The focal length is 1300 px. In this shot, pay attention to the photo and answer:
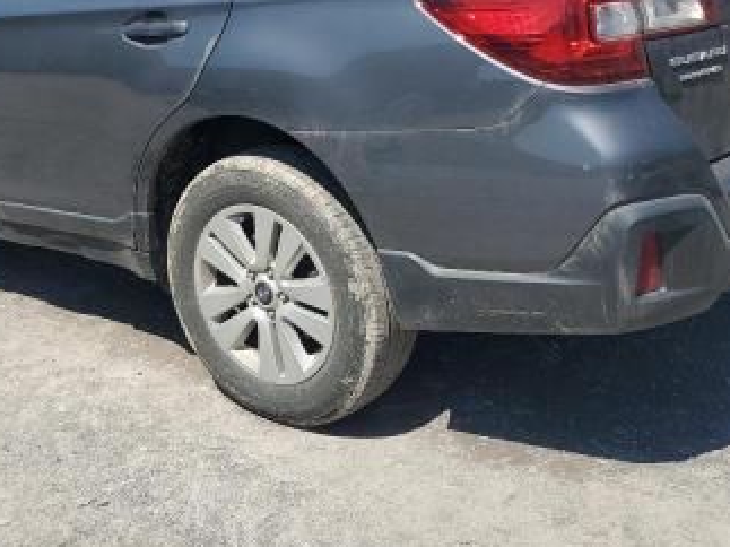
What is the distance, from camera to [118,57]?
392 cm

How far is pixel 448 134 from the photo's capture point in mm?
3256

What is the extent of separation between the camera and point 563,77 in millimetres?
3114

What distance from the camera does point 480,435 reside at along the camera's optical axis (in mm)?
3881

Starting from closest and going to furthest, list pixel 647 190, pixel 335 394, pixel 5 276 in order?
1. pixel 647 190
2. pixel 335 394
3. pixel 5 276

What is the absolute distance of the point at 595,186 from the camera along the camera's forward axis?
312 cm

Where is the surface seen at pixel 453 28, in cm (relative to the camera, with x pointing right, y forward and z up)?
(22, 321, 61)

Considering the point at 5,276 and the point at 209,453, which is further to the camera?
the point at 5,276

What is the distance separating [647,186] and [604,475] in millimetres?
887

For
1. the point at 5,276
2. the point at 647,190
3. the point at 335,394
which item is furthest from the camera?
the point at 5,276

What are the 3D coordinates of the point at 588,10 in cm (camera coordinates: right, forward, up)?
(53, 310, 63)

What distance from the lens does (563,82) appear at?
311cm

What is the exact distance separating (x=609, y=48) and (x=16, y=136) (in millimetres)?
2163

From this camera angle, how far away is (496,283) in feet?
10.9

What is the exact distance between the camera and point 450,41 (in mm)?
3210

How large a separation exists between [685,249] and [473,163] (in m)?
0.55

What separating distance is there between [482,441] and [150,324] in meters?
1.53

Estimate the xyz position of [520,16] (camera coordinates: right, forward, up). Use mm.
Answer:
(376, 3132, 619)

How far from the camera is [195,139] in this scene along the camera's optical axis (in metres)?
3.90

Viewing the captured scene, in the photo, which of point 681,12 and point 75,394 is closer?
point 681,12

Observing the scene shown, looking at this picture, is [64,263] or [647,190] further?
[64,263]

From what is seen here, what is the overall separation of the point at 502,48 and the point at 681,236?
63 cm

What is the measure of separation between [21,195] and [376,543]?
6.25 ft
